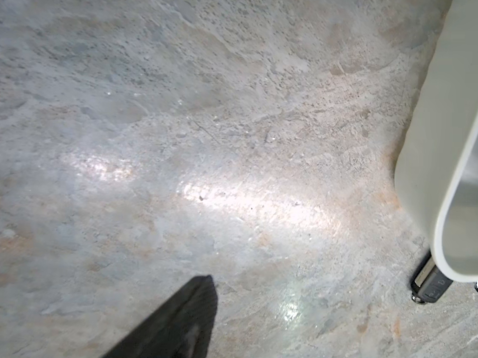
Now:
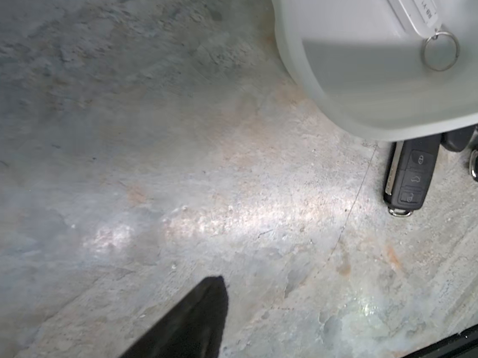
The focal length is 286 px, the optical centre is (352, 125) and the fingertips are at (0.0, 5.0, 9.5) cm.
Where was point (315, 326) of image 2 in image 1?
out of view
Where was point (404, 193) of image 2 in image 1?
[429, 290]
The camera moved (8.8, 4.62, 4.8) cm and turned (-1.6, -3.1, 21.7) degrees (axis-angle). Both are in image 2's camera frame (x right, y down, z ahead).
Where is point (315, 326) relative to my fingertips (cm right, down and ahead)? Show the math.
Match in image 1: out of view, so can't triangulate
Depth by eye: about 20.3 cm
Right of the camera: about -2.6 cm
Down from the camera: about 13.4 cm
From the fingertips = (right, down, depth) - fingertips = (-2.6, 13.4, 20.3) - (0.0, 5.0, 9.5) = (-2.6, 8.4, 10.8) cm
Would the fingertips close on that exact spot? no
